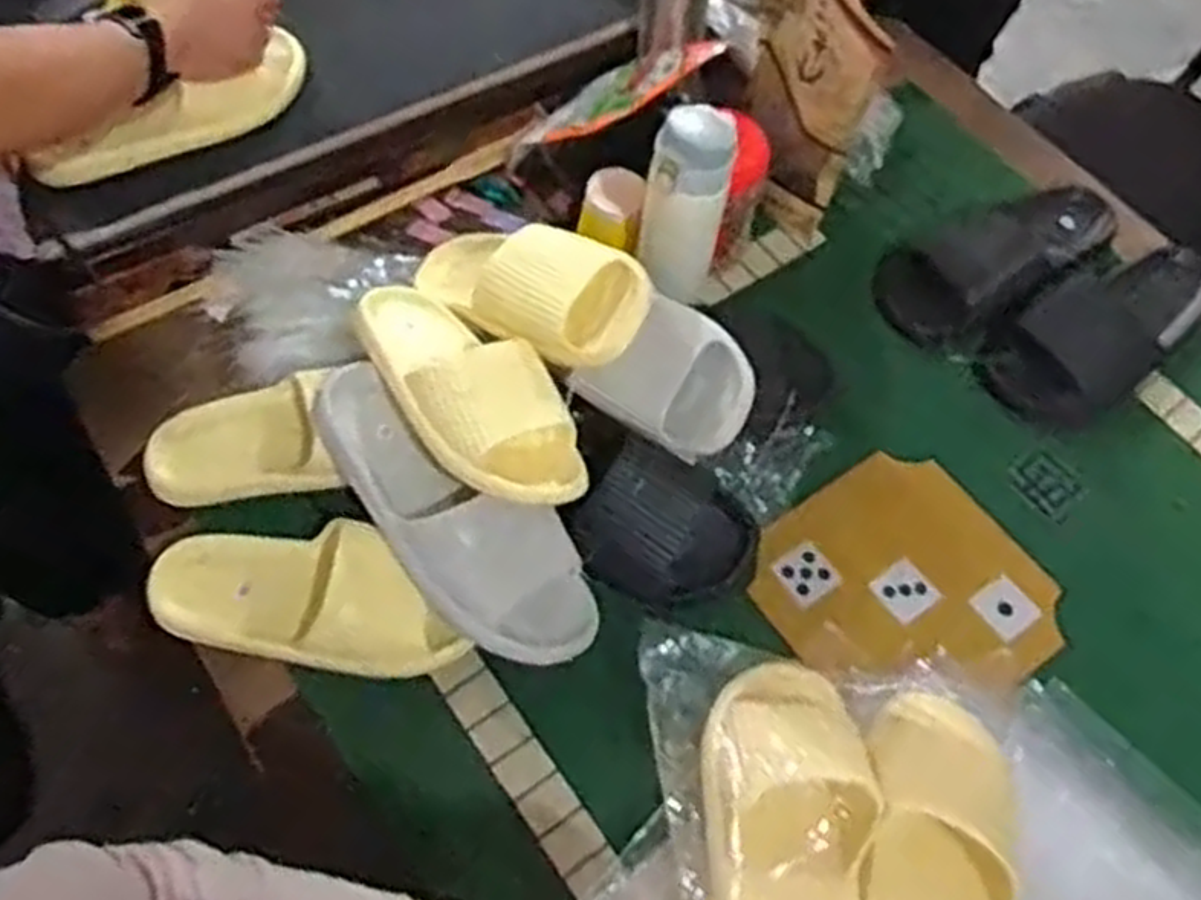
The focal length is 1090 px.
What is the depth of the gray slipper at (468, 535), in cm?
81.4
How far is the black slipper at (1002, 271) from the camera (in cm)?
104.6
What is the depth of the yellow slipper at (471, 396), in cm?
82.8
